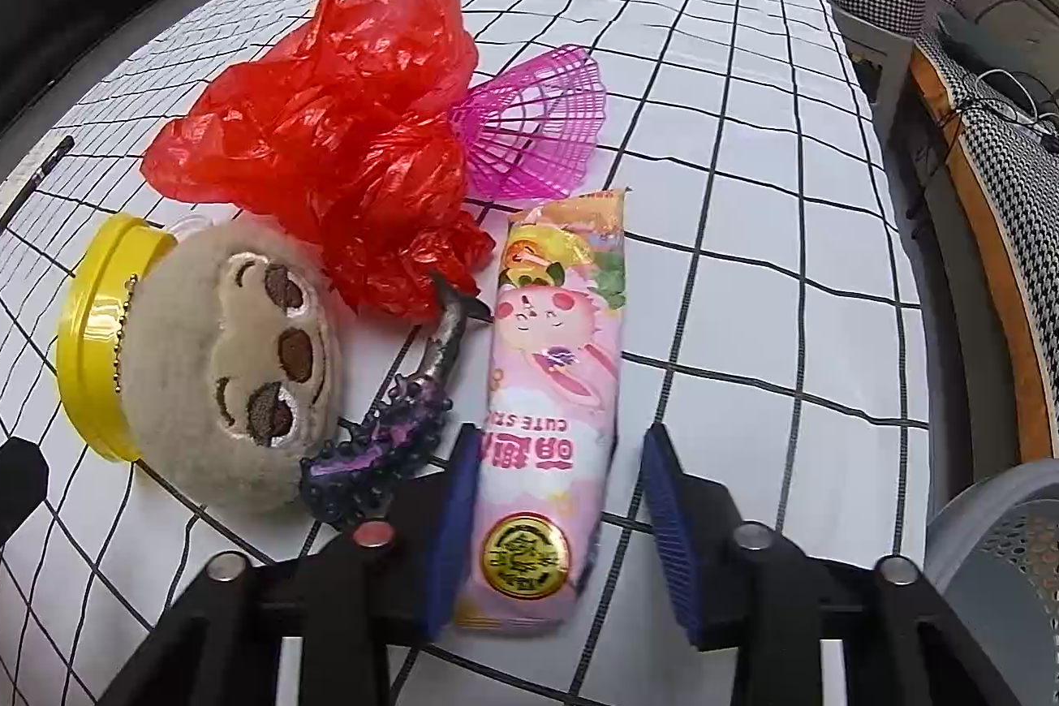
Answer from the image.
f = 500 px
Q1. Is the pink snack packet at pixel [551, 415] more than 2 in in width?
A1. no

